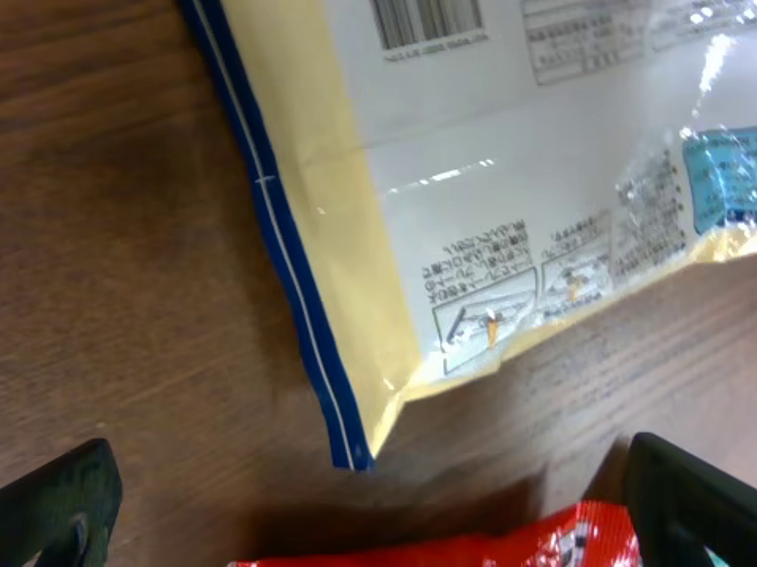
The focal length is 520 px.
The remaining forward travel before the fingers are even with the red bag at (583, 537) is 6 cm.
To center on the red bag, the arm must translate right.
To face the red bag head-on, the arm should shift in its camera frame down.
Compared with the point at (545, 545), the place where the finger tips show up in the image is higher.
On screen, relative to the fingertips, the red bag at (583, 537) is lower.
